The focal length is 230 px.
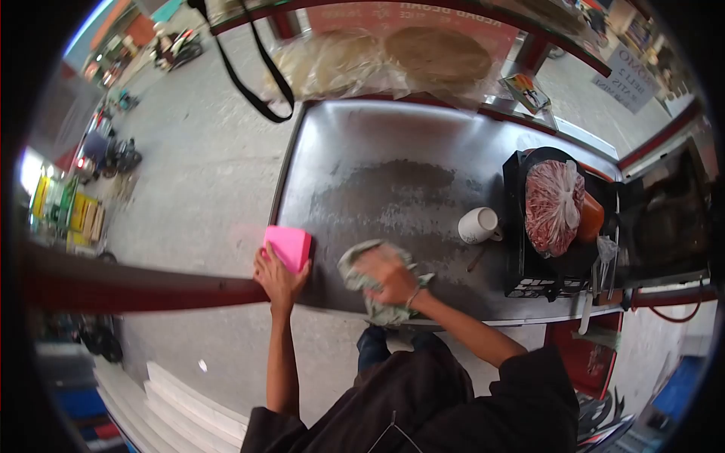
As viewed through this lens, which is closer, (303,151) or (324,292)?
(324,292)

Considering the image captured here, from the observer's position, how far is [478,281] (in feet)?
1.81

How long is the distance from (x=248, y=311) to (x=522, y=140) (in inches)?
76.69

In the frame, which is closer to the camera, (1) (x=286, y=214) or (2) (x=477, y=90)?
(2) (x=477, y=90)

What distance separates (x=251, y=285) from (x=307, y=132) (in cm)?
50.1

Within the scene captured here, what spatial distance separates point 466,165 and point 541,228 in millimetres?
308

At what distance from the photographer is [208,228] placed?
1783 mm

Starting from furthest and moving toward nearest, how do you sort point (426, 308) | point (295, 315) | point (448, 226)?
1. point (295, 315)
2. point (448, 226)
3. point (426, 308)

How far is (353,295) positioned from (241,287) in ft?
0.88

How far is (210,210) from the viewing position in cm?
184.3

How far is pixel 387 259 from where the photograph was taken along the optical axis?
0.55 metres

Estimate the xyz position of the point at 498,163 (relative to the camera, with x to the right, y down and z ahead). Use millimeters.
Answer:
(401, -228, 630)

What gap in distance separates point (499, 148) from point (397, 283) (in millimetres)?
545

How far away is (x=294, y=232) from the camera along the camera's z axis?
0.57 m

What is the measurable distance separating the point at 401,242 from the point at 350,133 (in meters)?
0.36

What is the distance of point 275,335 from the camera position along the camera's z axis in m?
0.42

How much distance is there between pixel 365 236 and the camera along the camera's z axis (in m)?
0.60

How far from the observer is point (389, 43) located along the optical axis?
0.34 meters

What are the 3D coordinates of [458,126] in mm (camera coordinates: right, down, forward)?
(275, -345, 642)

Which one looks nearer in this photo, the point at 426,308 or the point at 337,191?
the point at 426,308

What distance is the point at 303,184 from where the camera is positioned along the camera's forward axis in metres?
0.63

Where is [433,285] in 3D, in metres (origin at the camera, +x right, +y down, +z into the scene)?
(0.158, 0.126, 0.566)

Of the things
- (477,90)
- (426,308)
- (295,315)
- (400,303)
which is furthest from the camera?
(295,315)
